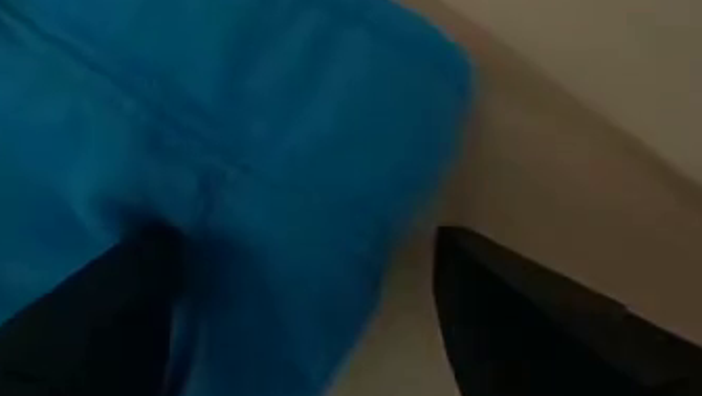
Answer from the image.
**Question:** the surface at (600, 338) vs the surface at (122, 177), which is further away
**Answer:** The surface at (122, 177).

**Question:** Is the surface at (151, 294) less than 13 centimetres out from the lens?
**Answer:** Yes.

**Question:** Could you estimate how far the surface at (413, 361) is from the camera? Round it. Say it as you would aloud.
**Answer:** Twelve centimetres.

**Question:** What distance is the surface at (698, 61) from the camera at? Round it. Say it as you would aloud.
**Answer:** Eleven centimetres.

